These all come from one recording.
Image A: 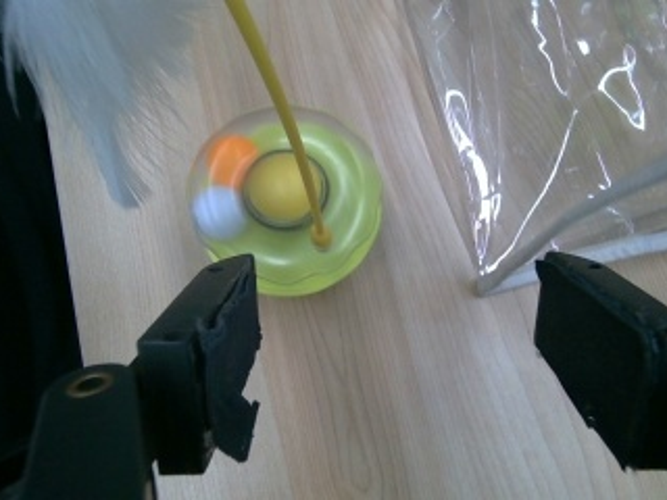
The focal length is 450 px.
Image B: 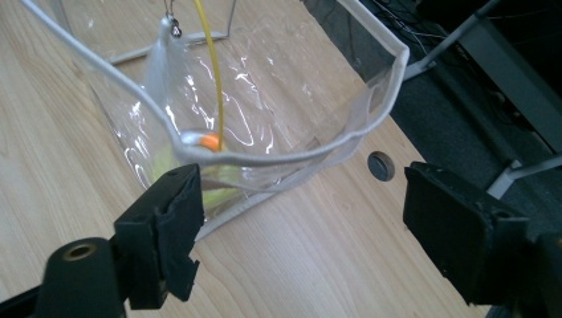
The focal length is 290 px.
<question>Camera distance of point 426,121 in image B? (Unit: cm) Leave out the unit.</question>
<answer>151.7</answer>
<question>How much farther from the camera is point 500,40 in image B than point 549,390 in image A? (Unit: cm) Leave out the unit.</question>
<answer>109.9</answer>
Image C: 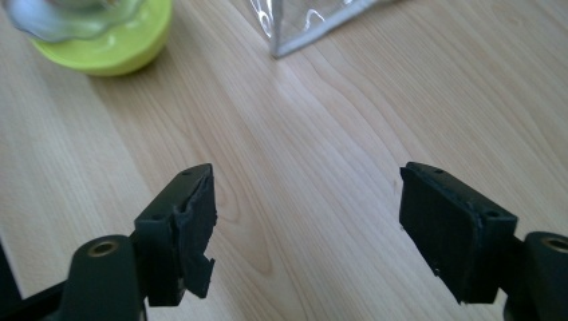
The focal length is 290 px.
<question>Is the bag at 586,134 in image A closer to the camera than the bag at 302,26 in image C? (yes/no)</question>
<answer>no</answer>
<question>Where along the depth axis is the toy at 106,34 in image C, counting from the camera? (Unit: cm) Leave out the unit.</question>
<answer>16.5</answer>
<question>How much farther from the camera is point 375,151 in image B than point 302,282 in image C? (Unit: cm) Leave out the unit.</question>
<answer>27.3</answer>
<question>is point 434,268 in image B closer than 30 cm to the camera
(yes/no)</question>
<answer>no</answer>
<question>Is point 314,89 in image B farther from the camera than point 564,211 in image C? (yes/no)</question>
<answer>yes</answer>
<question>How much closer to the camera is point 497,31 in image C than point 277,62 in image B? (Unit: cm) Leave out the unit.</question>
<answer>18.9</answer>
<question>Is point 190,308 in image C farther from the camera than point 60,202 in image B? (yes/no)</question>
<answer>no</answer>
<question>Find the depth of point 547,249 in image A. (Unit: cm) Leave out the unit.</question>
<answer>25.6</answer>
